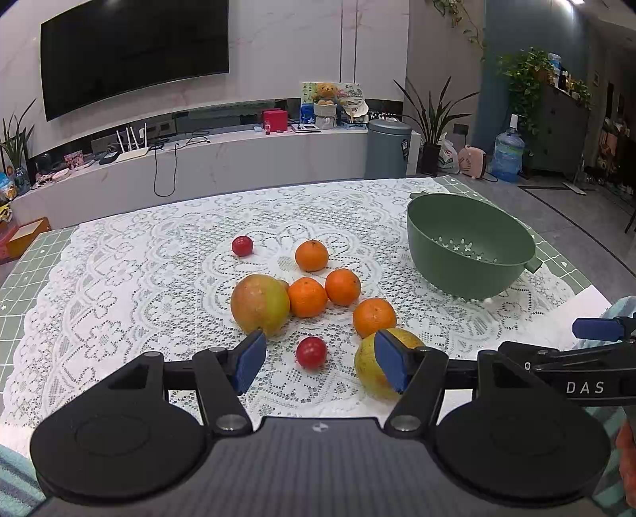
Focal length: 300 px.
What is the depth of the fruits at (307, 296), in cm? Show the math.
Actual span ≈ 4.6 cm
Edges: (305, 277), (311, 317)
Span in the image = √((311 - 305)² + (317 - 277)²) = 40 px
Distance from the camera = focal length × actual span / span in the image = 300 × 4.6 / 40 = 34.5 cm
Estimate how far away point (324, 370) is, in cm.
28.6
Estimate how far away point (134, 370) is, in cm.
8.0
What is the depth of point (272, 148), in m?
1.557
